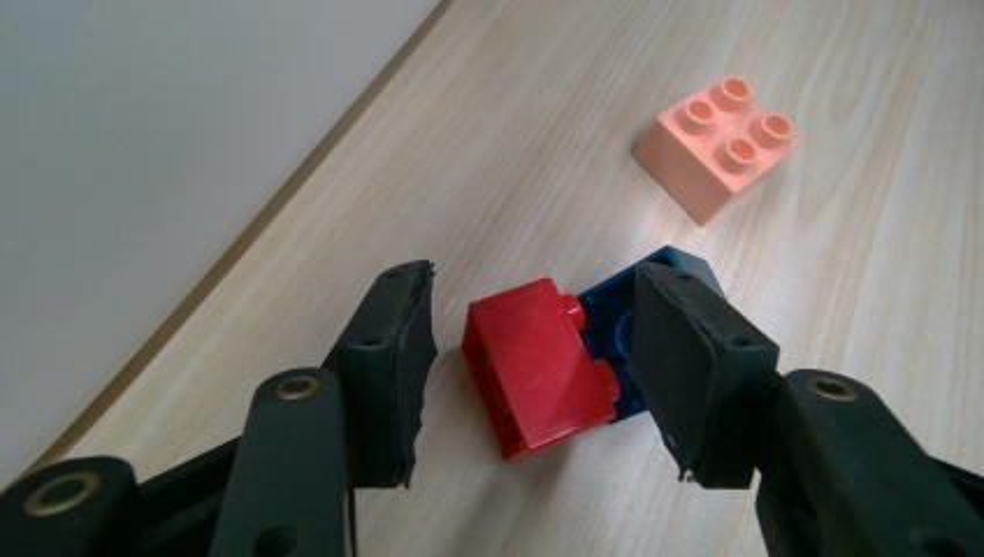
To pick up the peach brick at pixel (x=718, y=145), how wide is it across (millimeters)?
36 millimeters

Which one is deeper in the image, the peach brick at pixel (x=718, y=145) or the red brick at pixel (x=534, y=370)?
the peach brick

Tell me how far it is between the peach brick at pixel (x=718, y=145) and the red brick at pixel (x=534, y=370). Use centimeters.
9.1 centimeters

